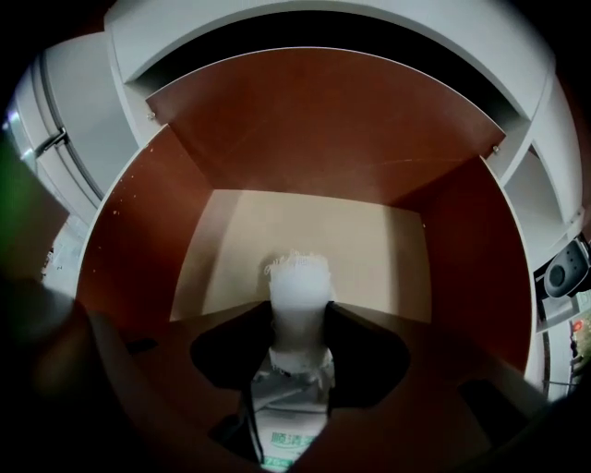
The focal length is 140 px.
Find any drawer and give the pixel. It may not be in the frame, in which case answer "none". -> x=306, y=148
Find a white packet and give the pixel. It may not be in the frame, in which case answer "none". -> x=298, y=281
